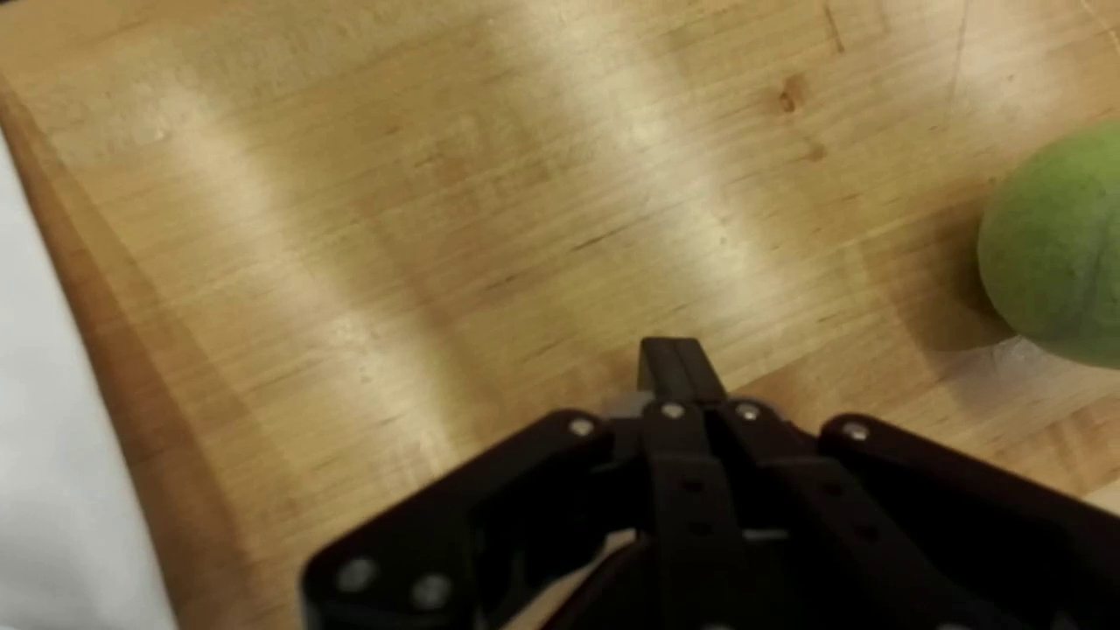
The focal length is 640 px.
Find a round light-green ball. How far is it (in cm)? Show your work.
Position in the image: (1063, 249)
Endpoints: (1048, 144), (1048, 351)
Span in pixels = 351 - 144 = 207 px
Physical span: about 5.5 cm
Distance from the camera = focal length * physical span / span in pixels = 640 * 5.5 / 207 = 17.0 cm
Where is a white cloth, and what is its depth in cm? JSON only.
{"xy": [61, 456], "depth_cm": 15.4}
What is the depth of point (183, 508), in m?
0.183
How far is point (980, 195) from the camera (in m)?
0.204
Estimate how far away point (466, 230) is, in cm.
19.0
